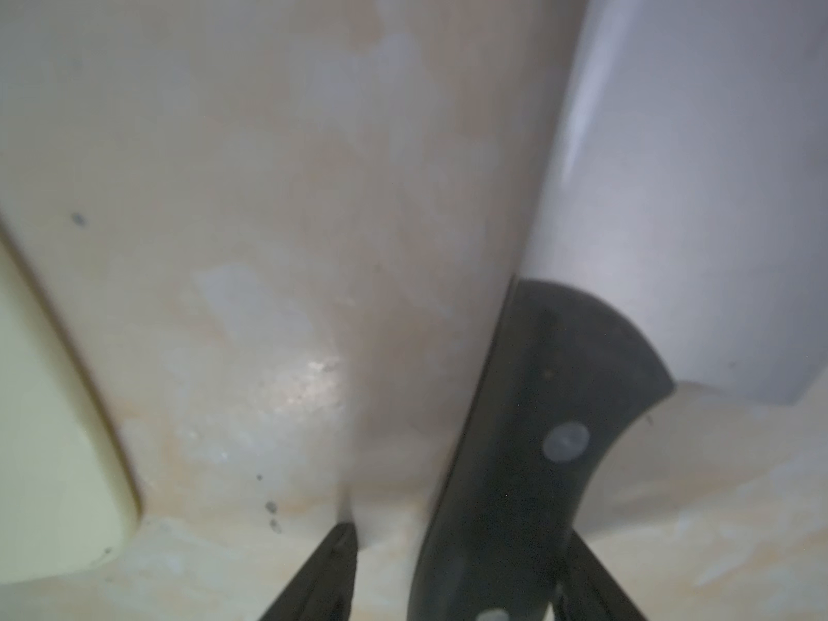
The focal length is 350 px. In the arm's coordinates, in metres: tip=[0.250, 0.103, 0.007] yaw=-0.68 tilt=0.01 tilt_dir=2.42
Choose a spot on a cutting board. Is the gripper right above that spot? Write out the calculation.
Cutting board: at (46, 497)
Spot straight below the gripper: (452, 517)
Offset right in the image ≈ -0.096 m
Offset up in the image ≈ 0.016 m
Image right, in the arm's axes = (cos(yaw), sin(yaw)) = (cos(-0.68), sin(-0.68)) = (0.778, -0.629)
Image up, in the arm's axes = (-sin(yaw), cos(yaw)) = (0.629, 0.778)
Move = offset right × image right + offset up × image up = -0.096 × (0.778, -0.629) + 0.016 × (0.629, 0.778) = (-0.065, 0.073) m
Target = tip + move = (0.250, 0.103) + (-0.065, 0.073) = (0.185, 0.176) m
Distance to move = √((-0.065)² + 0.073²) = 0.098 m
Lined up (within 0.02 m)? 0.098 ≥ 0.02, so no
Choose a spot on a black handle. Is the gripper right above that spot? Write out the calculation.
Black handle: at (574, 373)
Spot straight below the gripper: (452, 517)
Offset right in the image ≈ 0.021 m
Offset up in the image ≈ 0.052 m
Image right, in the arm's axes = (cos(yaw), sin(yaw)) = (cos(-0.68), sin(-0.68)) = (0.778, -0.629)
Image up, in the arm's axes = (-sin(yaw), cos(yaw)) = (0.629, 0.778)
Move = offset right × image right + offset up × image up = 0.021 × (0.778, -0.629) + 0.052 × (0.629, 0.778) = (0.049, 0.027) m
Target = tip + move = (0.250, 0.103) + (0.049, 0.027) = (0.299, 0.130) m
Distance to move = √(0.049² + 0.027²) = 0.056 m
Lined up (within 0.02 m)? 0.056 ≥ 0.02, so no
